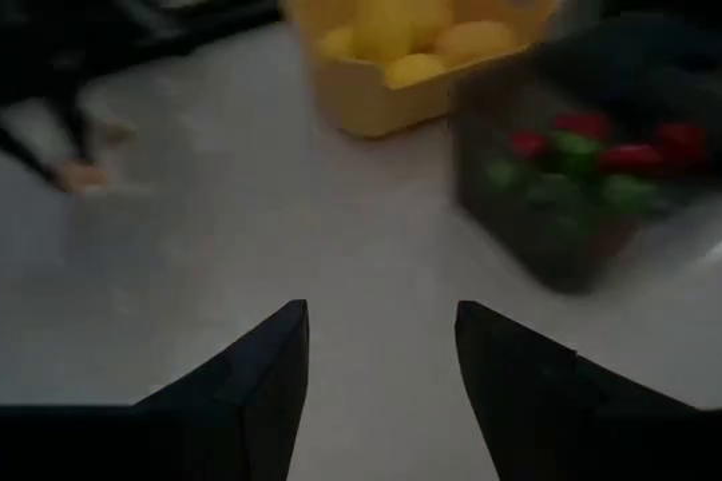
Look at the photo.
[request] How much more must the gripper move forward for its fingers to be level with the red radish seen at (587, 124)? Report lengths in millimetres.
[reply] 239
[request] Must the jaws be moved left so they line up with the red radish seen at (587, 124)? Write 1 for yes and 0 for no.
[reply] 0
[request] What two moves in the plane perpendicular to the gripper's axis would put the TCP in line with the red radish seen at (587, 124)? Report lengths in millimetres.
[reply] 171 right and 26 up
